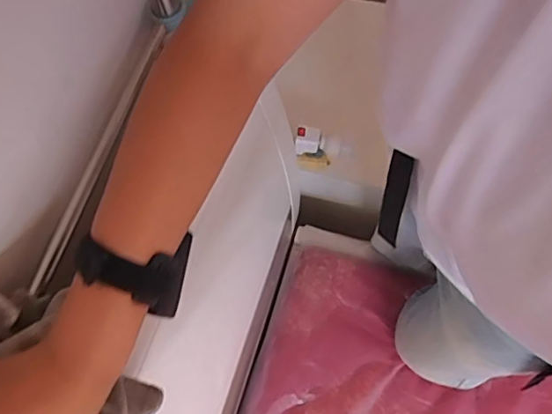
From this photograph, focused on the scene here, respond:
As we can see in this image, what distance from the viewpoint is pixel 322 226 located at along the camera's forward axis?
1.060m

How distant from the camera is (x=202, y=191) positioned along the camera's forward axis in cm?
34.0

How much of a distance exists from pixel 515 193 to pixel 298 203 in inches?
31.73

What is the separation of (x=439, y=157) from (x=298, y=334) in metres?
0.692

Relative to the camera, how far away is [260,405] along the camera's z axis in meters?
0.878

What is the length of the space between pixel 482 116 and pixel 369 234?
0.815 meters

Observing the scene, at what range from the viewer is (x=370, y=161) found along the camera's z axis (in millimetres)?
992

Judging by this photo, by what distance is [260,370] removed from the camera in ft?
3.071

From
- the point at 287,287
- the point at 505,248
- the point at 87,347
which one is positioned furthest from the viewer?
the point at 287,287

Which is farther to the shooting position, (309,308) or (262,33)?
(309,308)

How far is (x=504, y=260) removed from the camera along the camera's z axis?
0.906 feet

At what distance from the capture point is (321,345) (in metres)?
0.925

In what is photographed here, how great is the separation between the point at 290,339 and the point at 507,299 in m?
0.667

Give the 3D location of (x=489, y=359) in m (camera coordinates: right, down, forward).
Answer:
(0.266, 0.190, 0.627)

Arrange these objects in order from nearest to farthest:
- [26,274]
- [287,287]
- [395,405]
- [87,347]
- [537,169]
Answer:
[537,169] < [87,347] < [26,274] < [395,405] < [287,287]

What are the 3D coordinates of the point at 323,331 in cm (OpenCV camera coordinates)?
(8.8, 23.1, 93.5)

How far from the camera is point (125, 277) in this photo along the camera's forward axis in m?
0.322

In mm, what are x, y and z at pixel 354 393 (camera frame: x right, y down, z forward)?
(139, 329, 890)

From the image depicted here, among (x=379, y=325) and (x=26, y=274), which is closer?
(x=26, y=274)

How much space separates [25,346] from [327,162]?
745 millimetres

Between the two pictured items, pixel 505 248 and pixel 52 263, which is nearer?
pixel 505 248

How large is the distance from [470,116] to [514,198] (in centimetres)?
4.6

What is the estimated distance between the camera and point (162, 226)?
1.089 feet
